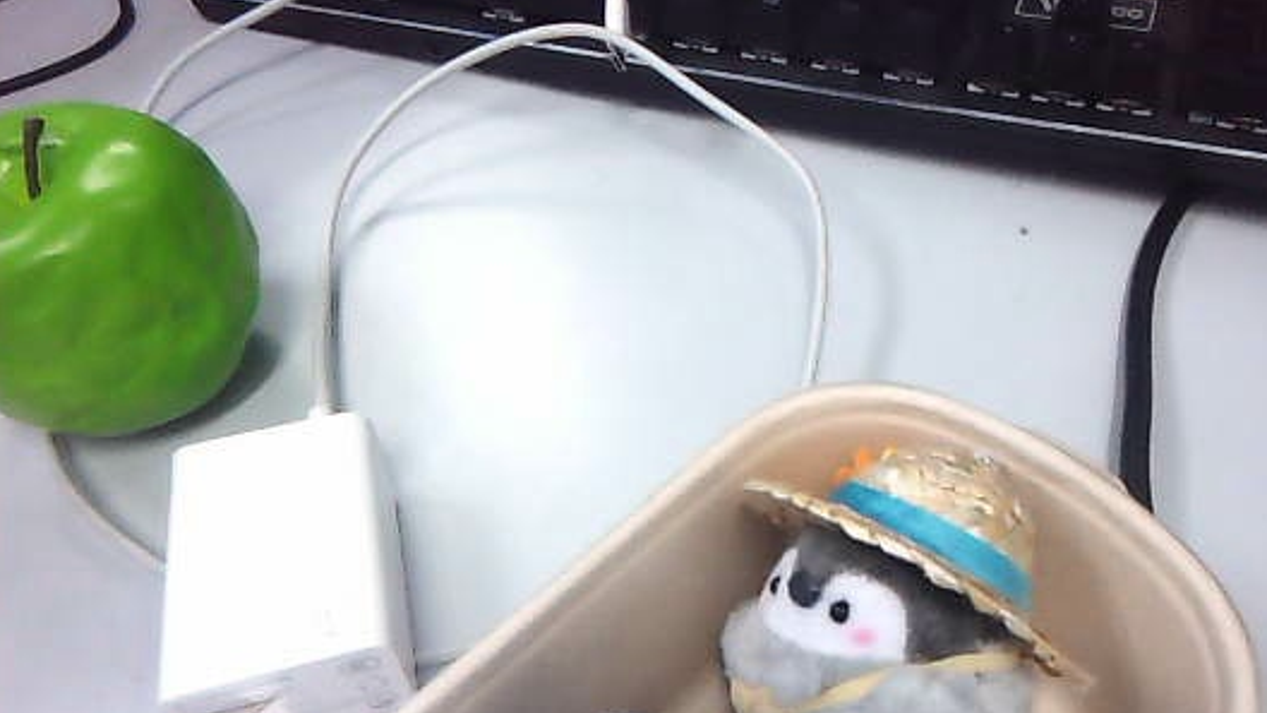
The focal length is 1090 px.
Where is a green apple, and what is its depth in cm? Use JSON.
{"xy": [116, 250], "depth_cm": 24.8}
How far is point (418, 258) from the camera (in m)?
0.333
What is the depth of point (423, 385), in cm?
30.1
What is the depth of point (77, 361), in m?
0.254
